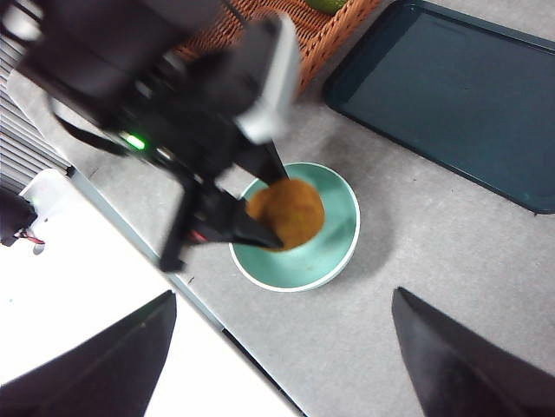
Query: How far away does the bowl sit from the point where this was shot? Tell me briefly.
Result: Looks like 365 mm.
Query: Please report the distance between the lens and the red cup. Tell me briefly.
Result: I'd need a view that shows the red cup, and this one doesn't.
